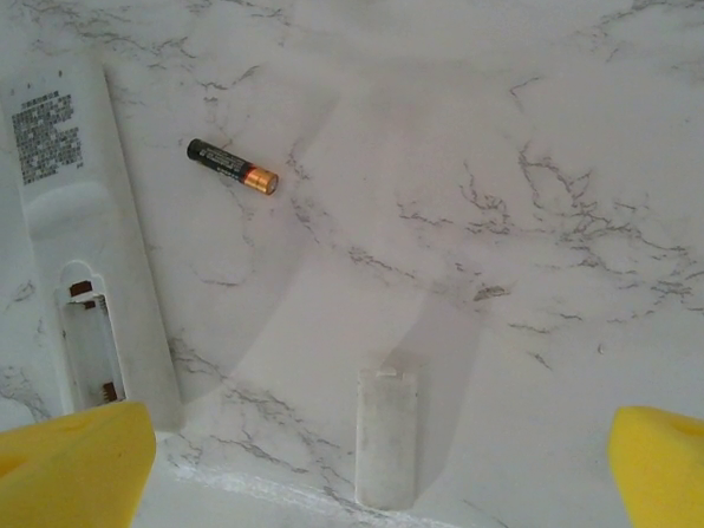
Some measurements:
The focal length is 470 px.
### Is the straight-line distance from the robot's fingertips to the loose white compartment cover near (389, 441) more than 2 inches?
Yep.

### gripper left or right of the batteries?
right

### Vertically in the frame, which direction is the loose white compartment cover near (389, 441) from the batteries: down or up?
down

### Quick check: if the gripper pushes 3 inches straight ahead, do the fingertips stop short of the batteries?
Yep.

